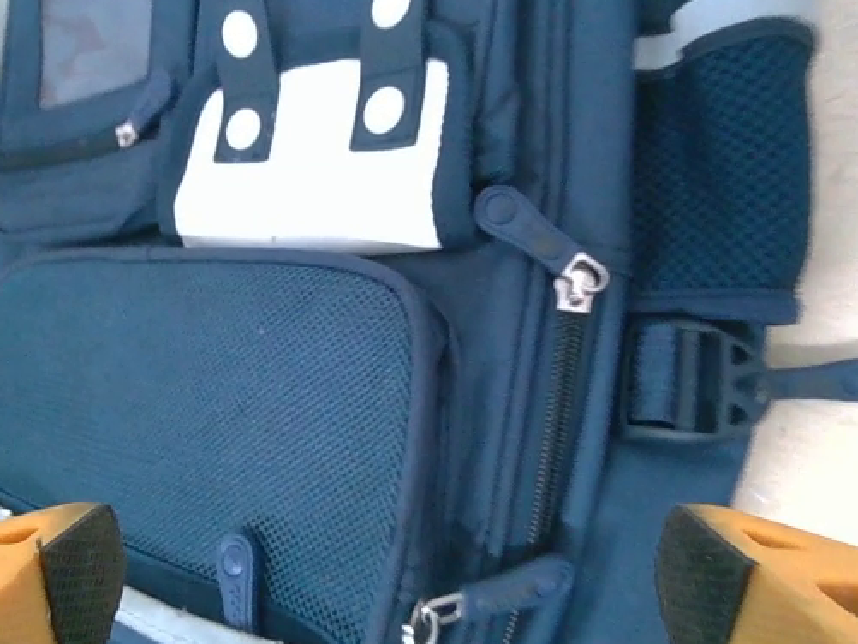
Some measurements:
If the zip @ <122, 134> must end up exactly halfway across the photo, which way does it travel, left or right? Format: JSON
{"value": "right"}
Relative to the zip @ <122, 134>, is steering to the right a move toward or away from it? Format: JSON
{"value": "away from"}
